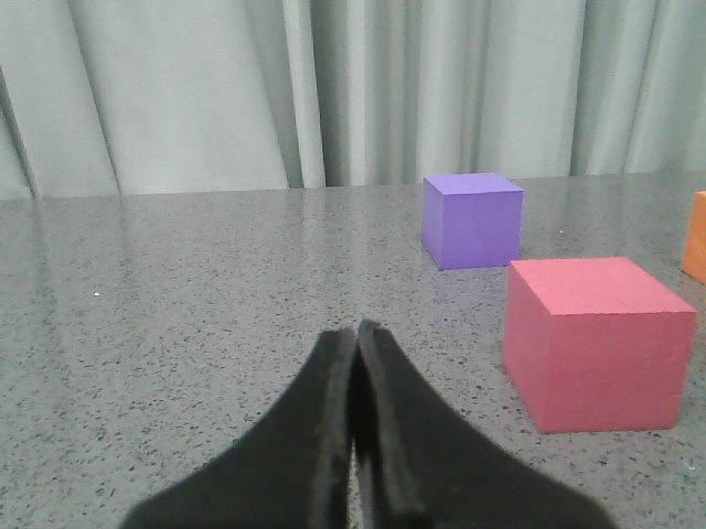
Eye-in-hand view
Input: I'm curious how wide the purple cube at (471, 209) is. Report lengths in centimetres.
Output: Looks like 7.7 cm.
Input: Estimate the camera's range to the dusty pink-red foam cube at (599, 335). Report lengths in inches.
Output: About 8.8 in.
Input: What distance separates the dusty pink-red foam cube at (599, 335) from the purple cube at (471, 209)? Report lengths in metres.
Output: Close to 0.185 m.
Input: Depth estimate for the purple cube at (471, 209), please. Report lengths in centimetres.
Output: Its depth is about 39.7 cm.
